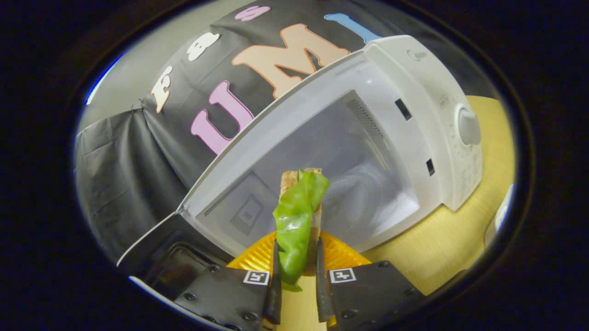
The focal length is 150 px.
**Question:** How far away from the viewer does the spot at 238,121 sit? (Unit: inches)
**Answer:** That's 19.4in.

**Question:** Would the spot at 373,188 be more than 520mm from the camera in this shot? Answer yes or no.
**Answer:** No.

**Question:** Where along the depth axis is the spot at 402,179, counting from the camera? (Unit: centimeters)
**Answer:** About 15.8cm.

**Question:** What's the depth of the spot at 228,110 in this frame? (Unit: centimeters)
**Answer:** The spot at 228,110 sits about 47.7cm away.

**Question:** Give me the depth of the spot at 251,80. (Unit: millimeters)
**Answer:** 423mm, roughly.

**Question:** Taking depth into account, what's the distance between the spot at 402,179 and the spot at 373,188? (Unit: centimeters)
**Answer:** That's roughly 8.4cm.

